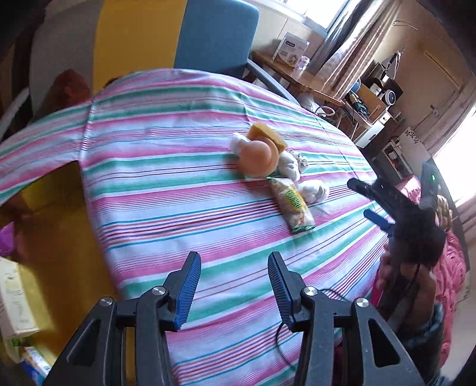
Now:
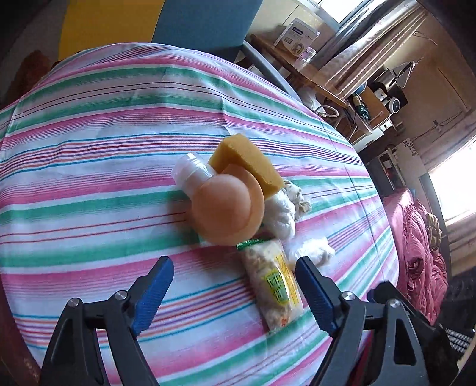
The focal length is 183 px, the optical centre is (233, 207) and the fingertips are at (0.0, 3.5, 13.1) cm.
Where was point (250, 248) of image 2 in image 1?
[273, 179]
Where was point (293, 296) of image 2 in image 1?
[304, 206]
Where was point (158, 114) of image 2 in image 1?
[208, 115]
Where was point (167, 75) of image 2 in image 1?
[210, 92]
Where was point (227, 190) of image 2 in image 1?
[259, 146]
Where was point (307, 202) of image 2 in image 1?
[305, 160]
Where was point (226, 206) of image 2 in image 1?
[259, 153]
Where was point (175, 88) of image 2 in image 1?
[216, 100]
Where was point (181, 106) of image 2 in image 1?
[221, 111]
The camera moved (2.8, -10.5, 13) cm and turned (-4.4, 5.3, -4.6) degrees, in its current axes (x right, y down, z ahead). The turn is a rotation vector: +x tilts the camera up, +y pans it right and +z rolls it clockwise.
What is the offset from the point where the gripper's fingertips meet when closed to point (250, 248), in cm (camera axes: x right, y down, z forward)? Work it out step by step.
In image 1: (273, 179)
Lens distortion: small
Without the rotation = (273, 179) rotated by (4.4, -5.3, 4.6) degrees = (259, 168)
Parallax in y = 168 - 248 = -80 px
Pixels from centre = 168 - 207 = -39 px
Depth = (focal length * move down - pixels from centre * move ahead) / parallax = (183 * (-10.5) - (-39) * 13) / (-80) = (-1921.5 - (-507)) / (-80) = -1414.5 / (-80) = 17.7 cm
Right of the camera = (x - centre x) * depth / focal length = (250 - 233) * 17.7 / 183 = 1.6 cm
Down from the camera = (y - centre y) * depth / focal length = (248 - 207) * 17.7 / 183 = 4.0 cm
From the fingertips = (right, down, depth) - fingertips = (1.6, 4.0, 17.7) - (0.0, 3.5, 13.1) = (1.6, 0.5, 4.6) cm
Would closing now pinch that exact spot? no
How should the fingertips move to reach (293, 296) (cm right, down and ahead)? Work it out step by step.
In image 1: (304, 206)
Lens distortion: too large to triangulate
Estimated depth: about 16.4 cm
Right of the camera: about 6.0 cm
Down from the camera: about 9.1 cm
From the fingertips = (right, down, depth) - fingertips = (6.0, 9.1, 16.4) - (0.0, 3.5, 13.1) = (6.0, 5.6, 3.3) cm
Would closing now pinch that exact spot? no
